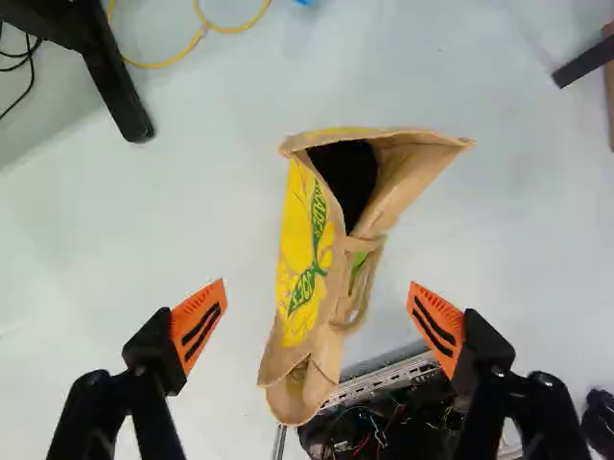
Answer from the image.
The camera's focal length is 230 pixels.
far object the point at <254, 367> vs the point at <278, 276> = point at <254, 367>
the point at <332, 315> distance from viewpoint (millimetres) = 344
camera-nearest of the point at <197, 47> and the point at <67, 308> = point at <197, 47>
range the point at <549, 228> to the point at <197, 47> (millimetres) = 952
